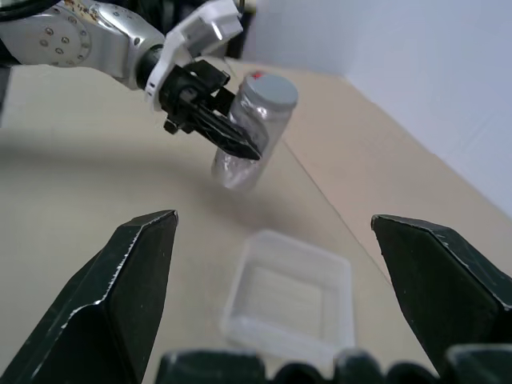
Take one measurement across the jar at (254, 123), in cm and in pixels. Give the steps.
Actual size ≈ 12.3 cm
Edges: (226, 187), (276, 76)
Size in the image = √((276 − 226)² + (187 − 76)²) = 122 px
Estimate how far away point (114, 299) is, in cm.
5.9
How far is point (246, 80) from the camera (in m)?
0.274
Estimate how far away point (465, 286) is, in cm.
6.4
